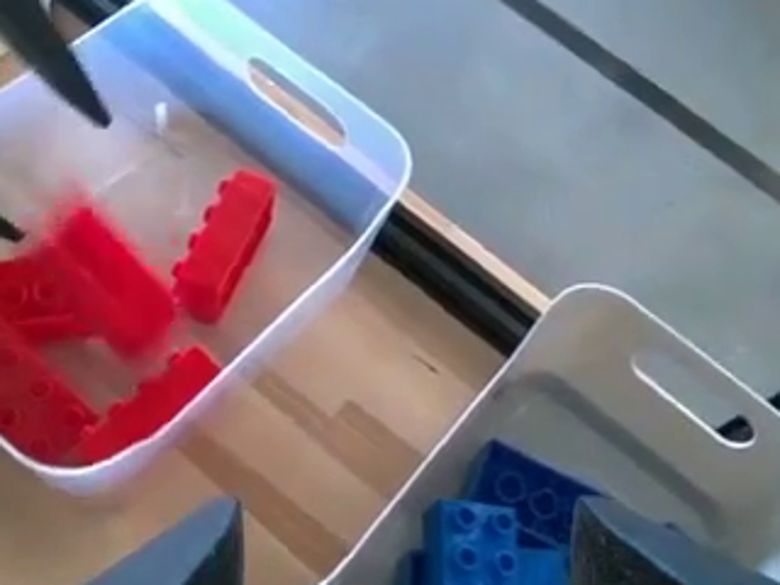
**Does the red block at (225, 242) measure wider than 1.5 cm across?
1: Yes 2: No**
1

**Check the length of the red block at (225, 242).
1: 7 cm 2: 12 cm**
1

**depth check: the red block at (225, 242) vs the small blue plastic brick at (469, 530), which is farther
1: the small blue plastic brick 2: the red block**
2

